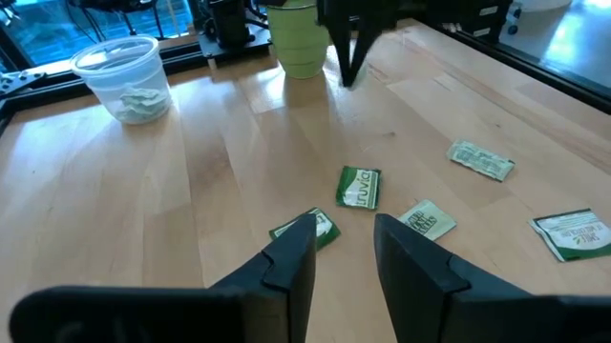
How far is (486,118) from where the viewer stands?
1.213 ft

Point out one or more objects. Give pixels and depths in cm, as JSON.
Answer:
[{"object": "darker green packet", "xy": [358, 187], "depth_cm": 30.6}]

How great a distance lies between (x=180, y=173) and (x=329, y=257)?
0.640ft

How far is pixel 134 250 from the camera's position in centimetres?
27.4

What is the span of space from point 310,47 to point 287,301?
1.395ft

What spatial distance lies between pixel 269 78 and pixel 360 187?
267mm

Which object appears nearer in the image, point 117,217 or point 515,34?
point 117,217

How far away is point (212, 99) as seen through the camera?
45.3 cm

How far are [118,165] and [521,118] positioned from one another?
48.1cm

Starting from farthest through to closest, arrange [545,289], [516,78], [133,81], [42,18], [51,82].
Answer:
[42,18]
[51,82]
[516,78]
[133,81]
[545,289]

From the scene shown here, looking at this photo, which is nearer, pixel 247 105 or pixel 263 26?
pixel 247 105

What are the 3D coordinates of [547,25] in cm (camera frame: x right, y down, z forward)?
(203.9, -127.1, 260.2)

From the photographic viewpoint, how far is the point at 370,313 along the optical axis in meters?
0.220

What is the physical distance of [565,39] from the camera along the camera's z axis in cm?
237.5

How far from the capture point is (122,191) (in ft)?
1.077

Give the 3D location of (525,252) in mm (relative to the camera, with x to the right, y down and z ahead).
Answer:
(173, 62, 243)

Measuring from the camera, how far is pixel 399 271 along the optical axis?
0.262ft

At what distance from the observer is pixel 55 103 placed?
1.581 ft
